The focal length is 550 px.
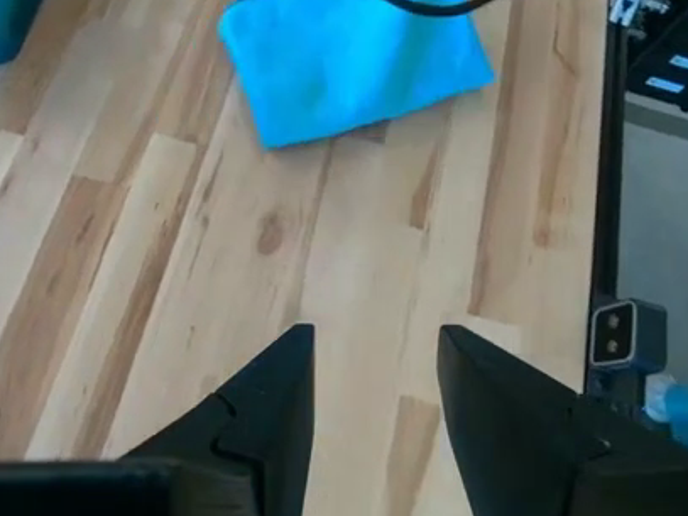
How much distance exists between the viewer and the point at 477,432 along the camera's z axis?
8.6 cm

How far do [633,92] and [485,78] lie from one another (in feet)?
1.244

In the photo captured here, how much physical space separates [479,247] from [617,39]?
0.266 m

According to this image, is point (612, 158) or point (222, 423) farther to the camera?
point (612, 158)

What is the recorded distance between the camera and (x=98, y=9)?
1.461 feet

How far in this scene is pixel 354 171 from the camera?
0.432 m

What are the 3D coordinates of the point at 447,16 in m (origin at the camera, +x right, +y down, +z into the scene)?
(0.083, -0.194, 0.439)

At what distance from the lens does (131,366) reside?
14.25 inches

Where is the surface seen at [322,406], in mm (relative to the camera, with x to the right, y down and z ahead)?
(-15, 101, 372)

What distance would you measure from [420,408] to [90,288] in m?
0.243

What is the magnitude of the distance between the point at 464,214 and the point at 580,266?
0.101 metres

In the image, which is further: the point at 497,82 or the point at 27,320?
the point at 497,82

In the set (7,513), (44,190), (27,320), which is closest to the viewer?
(7,513)

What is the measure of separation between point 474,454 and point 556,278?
14.60 inches

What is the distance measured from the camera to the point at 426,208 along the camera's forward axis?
43.1 centimetres

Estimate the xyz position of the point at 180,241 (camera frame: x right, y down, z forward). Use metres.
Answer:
(-0.119, -0.012, 0.394)

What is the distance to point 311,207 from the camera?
41.8 centimetres

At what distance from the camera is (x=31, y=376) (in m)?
0.350

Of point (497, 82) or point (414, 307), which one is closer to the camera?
point (414, 307)

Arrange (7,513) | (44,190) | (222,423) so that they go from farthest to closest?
(44,190) > (222,423) > (7,513)

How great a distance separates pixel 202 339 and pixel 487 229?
0.761 feet

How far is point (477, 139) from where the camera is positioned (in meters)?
0.458

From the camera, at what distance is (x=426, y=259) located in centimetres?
41.7
